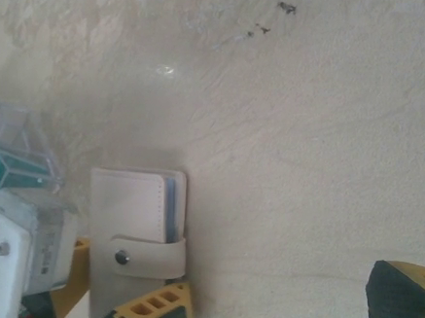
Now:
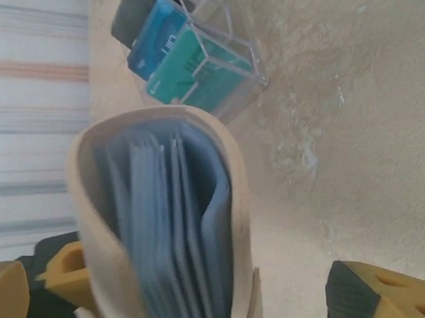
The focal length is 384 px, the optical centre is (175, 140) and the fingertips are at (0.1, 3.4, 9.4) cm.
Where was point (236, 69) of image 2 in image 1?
[35, 175]
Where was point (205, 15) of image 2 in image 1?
[9, 138]
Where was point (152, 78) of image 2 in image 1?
out of view
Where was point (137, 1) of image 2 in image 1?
out of view
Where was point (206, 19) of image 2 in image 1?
[11, 142]
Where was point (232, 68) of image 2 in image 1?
[32, 174]
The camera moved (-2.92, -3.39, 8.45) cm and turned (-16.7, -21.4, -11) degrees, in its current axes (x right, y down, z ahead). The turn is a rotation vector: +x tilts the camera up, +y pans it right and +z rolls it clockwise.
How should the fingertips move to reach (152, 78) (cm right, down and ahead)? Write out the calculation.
In image 1: out of view, so can't triangulate
Depth by eye: about 31.8 cm
Right of the camera = (x - centre x) * depth / focal length = (152 - 175) * 31.8 / 384 = -1.9 cm
Down from the camera = (y - centre y) * depth / focal length = (78 - 140) * 31.8 / 384 = -5.1 cm
Offset = (right, down, depth) - fingertips = (-1.9, -5.1, 31.8) - (0.1, 3.4, 9.4) = (-2.0, -8.5, 22.4) cm
Between the fingers? no
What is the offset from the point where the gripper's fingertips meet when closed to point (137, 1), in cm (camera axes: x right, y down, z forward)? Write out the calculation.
In image 1: out of view, so can't triangulate
Depth by eye: about 31.2 cm
Right of the camera = (x - centre x) * depth / focal length = (137 - 175) * 31.2 / 384 = -3.1 cm
Down from the camera = (y - centre y) * depth / focal length = (1 - 140) * 31.2 / 384 = -11.3 cm
Offset = (right, down, depth) - fingertips = (-3.1, -11.3, 31.2) - (0.1, 3.4, 9.4) = (-3.2, -14.7, 21.8) cm
Between the fingers? no
